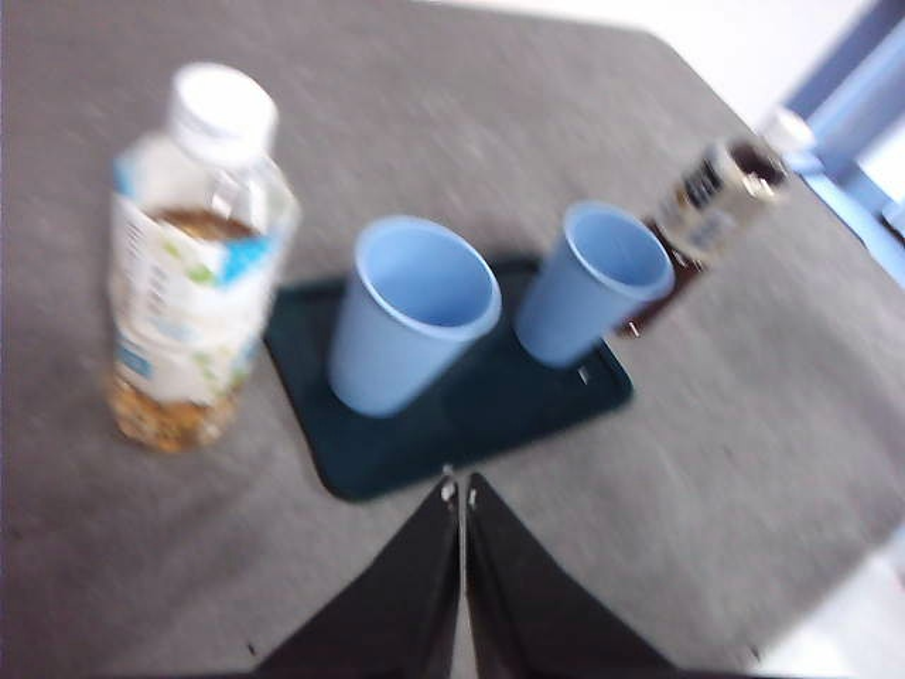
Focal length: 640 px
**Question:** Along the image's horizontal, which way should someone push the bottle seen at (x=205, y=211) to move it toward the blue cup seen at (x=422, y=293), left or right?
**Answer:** Right.

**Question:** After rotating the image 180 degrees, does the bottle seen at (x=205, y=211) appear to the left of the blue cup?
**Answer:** No.

